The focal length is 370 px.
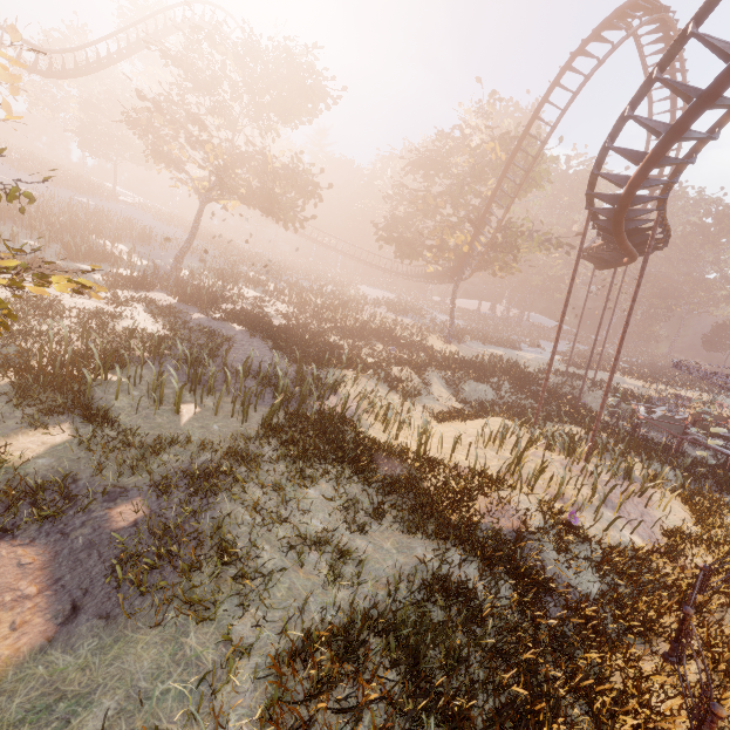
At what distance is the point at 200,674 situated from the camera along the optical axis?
404 centimetres

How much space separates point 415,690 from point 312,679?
4.49 feet

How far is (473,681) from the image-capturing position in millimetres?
5133

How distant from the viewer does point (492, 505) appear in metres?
9.33

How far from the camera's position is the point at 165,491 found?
6886 mm

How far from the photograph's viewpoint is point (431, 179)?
33465 mm

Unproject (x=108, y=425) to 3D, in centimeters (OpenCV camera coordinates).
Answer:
(-574, 136, 842)

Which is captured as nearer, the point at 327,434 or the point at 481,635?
the point at 481,635

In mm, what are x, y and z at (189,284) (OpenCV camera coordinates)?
(-10228, -4712, 21931)

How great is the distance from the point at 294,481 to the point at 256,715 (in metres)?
4.38

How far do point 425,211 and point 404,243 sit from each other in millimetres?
3140

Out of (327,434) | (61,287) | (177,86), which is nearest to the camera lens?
(61,287)

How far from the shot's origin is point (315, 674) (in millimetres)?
4208

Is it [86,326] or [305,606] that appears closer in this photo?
[305,606]

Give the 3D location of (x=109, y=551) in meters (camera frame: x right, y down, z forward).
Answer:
(-3.63, 2.65, 5.35)

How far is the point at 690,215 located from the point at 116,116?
102 m

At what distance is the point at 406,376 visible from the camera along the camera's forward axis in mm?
21167

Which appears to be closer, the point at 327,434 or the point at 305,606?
the point at 305,606

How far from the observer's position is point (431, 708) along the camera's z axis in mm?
4262

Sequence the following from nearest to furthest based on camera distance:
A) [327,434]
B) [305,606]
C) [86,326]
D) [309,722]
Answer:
1. [309,722]
2. [305,606]
3. [327,434]
4. [86,326]

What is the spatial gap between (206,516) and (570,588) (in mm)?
7659

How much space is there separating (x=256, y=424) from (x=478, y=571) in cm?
647

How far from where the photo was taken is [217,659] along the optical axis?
424 cm
